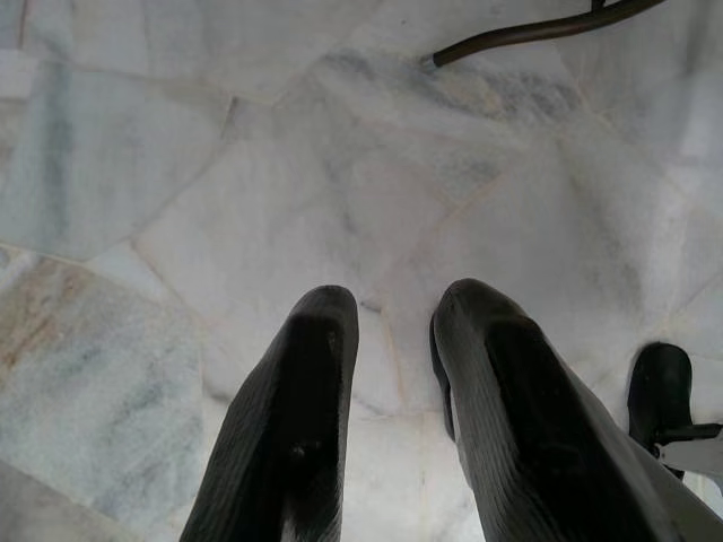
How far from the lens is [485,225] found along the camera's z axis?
0.672 metres

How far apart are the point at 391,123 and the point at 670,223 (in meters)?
0.427

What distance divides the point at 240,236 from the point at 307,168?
145 millimetres

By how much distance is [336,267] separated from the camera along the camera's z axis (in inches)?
26.94

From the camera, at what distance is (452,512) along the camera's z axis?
2.110 ft

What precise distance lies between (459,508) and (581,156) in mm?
533

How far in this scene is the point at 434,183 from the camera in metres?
0.683

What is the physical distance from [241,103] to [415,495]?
0.642m

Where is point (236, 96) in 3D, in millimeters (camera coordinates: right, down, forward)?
(-202, -274, 726)

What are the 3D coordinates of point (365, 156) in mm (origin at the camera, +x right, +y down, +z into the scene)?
(1, -171, 696)

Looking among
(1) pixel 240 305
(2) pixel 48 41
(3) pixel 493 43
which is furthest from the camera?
(2) pixel 48 41

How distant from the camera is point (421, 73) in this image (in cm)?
70.2

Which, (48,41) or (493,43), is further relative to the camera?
(48,41)

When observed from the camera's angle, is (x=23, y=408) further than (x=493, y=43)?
Yes

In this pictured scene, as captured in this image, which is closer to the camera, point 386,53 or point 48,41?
point 386,53

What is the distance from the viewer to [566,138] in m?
0.676

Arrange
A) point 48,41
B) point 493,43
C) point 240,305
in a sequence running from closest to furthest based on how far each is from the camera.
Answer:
point 493,43 < point 240,305 < point 48,41

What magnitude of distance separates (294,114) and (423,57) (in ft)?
0.709

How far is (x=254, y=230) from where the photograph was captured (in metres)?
0.700

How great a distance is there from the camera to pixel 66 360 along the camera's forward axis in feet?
2.343

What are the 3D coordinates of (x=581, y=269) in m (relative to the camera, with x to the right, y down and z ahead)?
(0.308, -0.001, 0.657)

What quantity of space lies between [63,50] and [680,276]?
1.063m

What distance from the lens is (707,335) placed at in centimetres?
63.6
